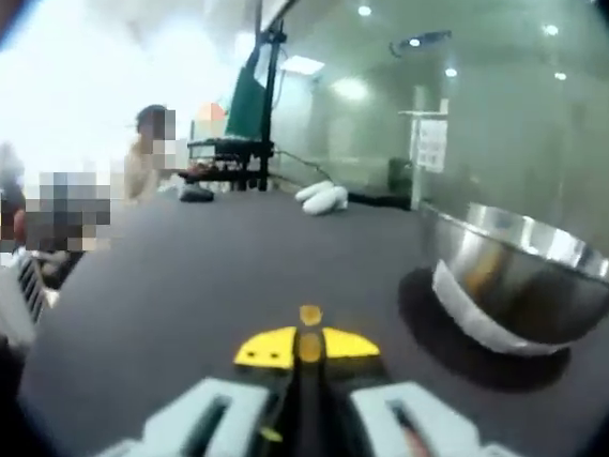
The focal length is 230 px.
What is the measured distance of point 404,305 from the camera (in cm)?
17.4

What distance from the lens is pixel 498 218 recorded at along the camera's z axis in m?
0.170

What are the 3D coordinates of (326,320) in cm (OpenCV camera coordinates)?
(1.6, 6.8, 15.6)

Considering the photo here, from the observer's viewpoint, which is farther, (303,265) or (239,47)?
(239,47)

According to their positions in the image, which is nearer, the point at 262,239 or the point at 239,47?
the point at 262,239

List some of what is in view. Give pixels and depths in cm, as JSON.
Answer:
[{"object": "orange QQ candy", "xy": [308, 346], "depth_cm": 11.5}, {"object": "green stand", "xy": [248, 95], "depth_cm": 70.9}]

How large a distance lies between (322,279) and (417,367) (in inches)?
4.91

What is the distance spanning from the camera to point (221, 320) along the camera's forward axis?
0.478 feet

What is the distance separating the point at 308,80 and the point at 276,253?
115.7 centimetres

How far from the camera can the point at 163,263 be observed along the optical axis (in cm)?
21.1

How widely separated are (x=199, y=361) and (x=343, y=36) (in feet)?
3.824

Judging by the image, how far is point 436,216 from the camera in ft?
0.390

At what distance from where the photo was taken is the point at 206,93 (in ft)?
8.284

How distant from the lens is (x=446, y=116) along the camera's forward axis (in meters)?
0.445

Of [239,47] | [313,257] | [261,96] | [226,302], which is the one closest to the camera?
[226,302]

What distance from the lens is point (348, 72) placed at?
2.499 ft

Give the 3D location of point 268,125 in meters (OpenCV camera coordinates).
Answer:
(-0.143, -0.399, 0.802)

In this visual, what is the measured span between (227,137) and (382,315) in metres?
0.740
